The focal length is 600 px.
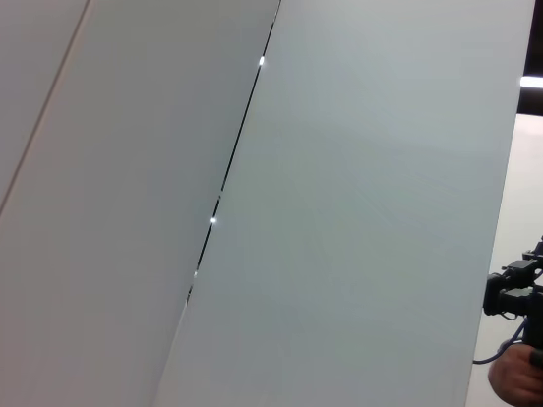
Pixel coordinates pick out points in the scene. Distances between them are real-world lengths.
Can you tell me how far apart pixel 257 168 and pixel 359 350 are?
0.999 ft

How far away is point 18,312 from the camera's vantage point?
53.4 centimetres

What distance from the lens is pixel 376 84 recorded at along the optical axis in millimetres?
914

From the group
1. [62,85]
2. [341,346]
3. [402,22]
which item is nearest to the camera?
[62,85]

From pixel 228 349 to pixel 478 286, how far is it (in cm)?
35.0

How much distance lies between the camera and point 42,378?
1.921 ft

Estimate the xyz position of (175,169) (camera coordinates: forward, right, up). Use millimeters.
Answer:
(751, -120, 43)

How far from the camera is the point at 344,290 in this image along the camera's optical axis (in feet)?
2.727

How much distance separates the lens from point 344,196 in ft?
2.857

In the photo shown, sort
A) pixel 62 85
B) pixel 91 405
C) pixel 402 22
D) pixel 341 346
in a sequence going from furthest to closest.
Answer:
1. pixel 402 22
2. pixel 341 346
3. pixel 91 405
4. pixel 62 85

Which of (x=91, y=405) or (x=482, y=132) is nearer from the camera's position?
(x=91, y=405)

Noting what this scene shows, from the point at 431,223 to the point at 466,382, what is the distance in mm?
215

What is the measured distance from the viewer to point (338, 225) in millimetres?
859

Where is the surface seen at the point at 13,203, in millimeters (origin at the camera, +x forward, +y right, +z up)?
(502, -215, -1)

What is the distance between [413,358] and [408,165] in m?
0.271

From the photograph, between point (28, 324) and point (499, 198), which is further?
point (499, 198)

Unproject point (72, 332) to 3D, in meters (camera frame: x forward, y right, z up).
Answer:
(0.616, -0.205, -0.134)

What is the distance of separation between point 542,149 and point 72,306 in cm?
245.7

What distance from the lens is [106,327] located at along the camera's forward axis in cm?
67.6

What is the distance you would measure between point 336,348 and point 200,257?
0.234m

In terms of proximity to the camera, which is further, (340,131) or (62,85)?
(340,131)

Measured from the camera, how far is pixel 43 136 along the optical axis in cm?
52.1

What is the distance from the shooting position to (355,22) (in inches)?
37.45
